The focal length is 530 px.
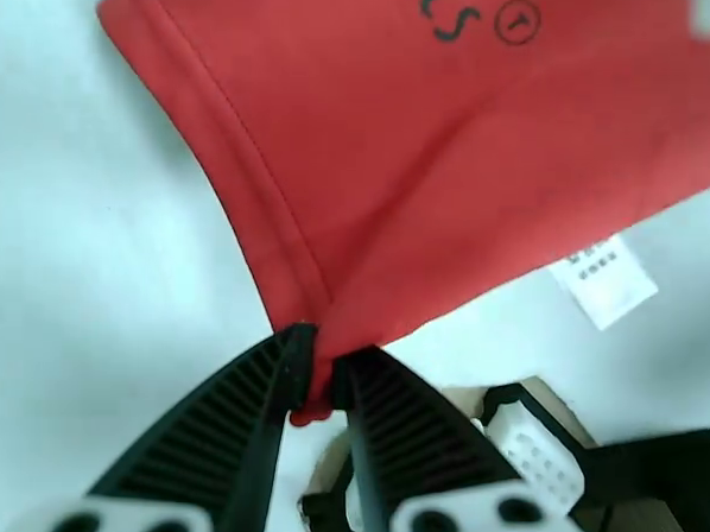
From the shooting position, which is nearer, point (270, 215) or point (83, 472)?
point (270, 215)

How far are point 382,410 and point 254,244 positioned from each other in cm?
7.7

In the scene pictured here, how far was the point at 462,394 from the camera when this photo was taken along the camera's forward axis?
0.763 ft

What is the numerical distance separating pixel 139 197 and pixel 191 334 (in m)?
0.06

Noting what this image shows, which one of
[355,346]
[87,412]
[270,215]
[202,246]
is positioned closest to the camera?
[355,346]

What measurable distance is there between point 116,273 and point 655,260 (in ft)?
0.66

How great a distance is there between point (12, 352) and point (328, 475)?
146 millimetres

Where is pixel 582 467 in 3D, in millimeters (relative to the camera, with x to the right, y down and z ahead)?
(104, 92, 248)

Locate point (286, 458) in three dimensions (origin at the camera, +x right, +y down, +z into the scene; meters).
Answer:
(-0.031, 0.089, 0.247)

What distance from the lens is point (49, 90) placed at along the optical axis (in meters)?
0.17

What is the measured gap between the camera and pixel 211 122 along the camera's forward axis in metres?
0.15

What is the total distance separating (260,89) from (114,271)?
0.300 ft

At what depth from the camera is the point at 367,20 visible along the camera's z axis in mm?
148

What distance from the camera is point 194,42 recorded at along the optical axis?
14.7cm

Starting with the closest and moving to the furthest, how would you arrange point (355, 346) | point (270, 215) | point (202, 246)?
point (355, 346) < point (270, 215) < point (202, 246)

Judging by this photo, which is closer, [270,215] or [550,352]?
[270,215]

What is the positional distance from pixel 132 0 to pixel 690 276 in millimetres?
215

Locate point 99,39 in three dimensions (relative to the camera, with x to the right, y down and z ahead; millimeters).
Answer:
(-77, -68, 161)

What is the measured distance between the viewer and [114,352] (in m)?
0.21

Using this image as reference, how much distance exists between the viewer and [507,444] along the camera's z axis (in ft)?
0.73

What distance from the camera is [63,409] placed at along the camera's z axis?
22.5cm

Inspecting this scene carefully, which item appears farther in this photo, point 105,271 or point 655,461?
point 655,461

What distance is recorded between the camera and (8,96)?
6.57 inches
